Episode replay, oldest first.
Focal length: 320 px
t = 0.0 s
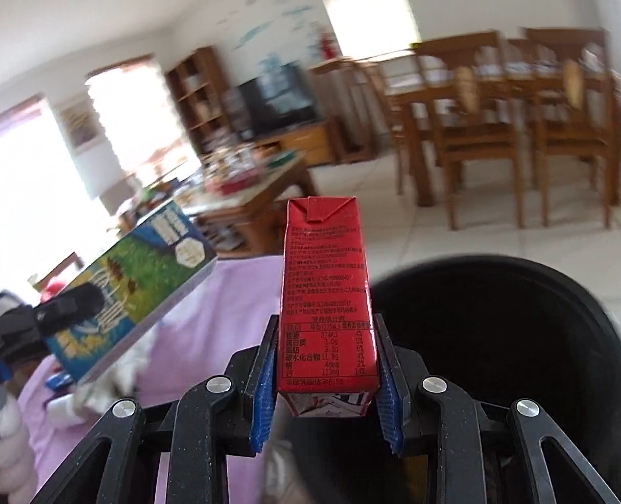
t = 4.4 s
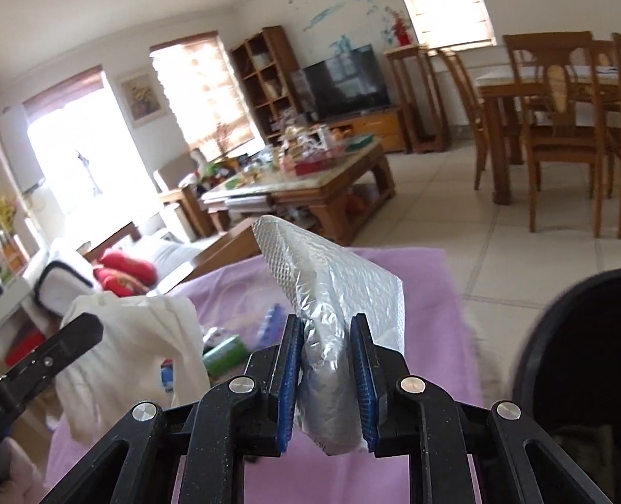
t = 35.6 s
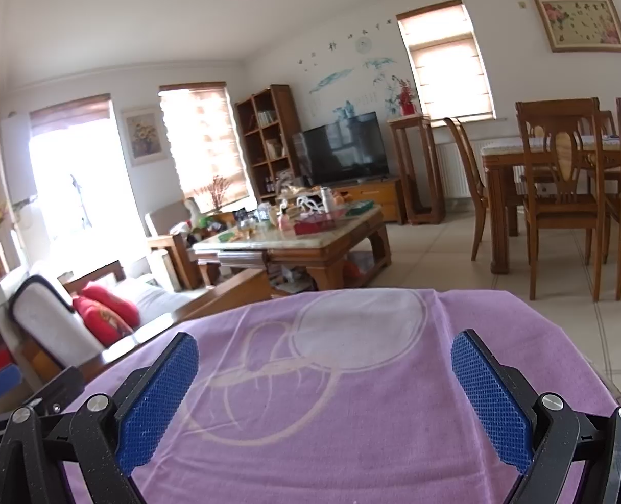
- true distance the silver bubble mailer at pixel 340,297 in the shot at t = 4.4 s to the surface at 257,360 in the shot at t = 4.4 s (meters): 0.04
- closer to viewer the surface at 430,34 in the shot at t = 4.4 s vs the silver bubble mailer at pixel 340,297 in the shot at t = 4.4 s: silver bubble mailer at pixel 340,297 in the shot at t = 4.4 s
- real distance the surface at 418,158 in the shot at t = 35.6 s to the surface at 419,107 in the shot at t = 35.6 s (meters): 0.59
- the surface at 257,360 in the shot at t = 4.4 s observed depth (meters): 0.09
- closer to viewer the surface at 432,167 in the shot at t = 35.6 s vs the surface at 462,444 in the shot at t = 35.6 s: surface at 462,444 in the shot at t = 35.6 s
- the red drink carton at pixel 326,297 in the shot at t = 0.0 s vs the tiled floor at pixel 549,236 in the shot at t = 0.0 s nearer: red drink carton
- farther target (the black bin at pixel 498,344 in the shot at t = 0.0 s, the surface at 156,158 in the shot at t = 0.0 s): surface at 156,158 in the shot at t = 0.0 s
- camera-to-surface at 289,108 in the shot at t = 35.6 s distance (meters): 4.06
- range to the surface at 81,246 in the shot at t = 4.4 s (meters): 2.69
